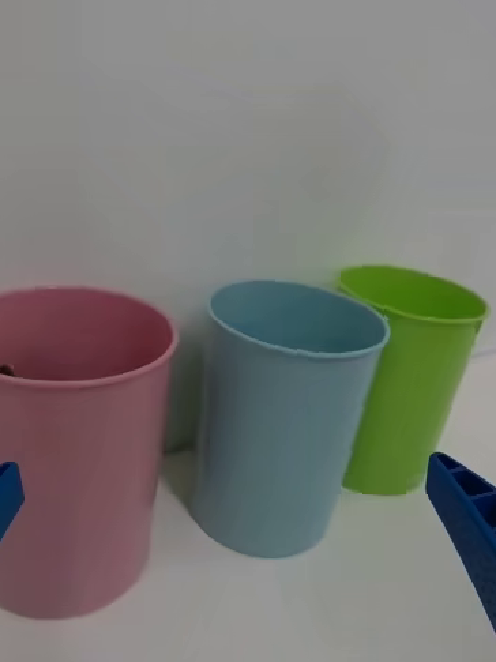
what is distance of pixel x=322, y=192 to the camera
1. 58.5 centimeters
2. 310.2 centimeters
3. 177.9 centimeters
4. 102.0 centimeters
1. 58.5 centimeters
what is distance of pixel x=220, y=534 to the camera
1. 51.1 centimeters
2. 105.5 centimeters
1. 51.1 centimeters
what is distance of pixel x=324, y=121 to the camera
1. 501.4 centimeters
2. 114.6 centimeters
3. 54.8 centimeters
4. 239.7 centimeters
3. 54.8 centimeters
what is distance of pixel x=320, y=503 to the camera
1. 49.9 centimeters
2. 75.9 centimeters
1. 49.9 centimeters
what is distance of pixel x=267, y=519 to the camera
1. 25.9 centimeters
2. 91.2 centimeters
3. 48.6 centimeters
3. 48.6 centimeters
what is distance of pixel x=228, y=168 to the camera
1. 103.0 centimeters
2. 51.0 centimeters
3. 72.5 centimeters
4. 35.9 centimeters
2. 51.0 centimeters
